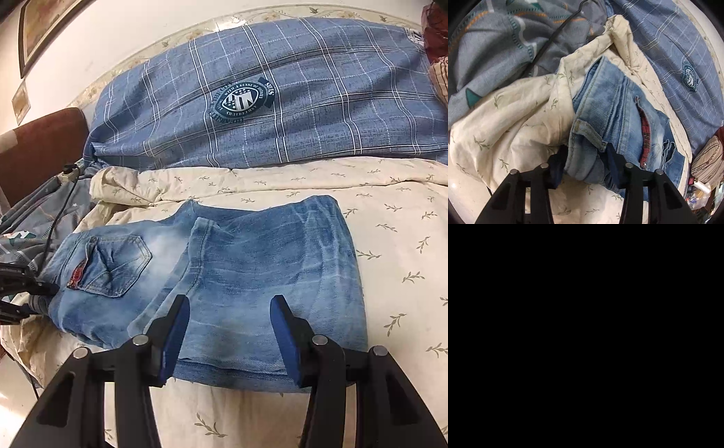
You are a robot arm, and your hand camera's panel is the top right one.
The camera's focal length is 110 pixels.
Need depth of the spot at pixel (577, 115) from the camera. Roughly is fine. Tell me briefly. The depth of the spot at pixel (577, 115) is 10 cm.
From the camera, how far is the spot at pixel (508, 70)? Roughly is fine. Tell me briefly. The spot at pixel (508, 70) appears at a camera distance of 7 cm.
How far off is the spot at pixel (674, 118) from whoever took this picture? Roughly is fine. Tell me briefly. The range from the camera to the spot at pixel (674, 118) is 34 cm.
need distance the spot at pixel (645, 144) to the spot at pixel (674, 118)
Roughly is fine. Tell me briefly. The spot at pixel (645, 144) and the spot at pixel (674, 118) are 36 cm apart.
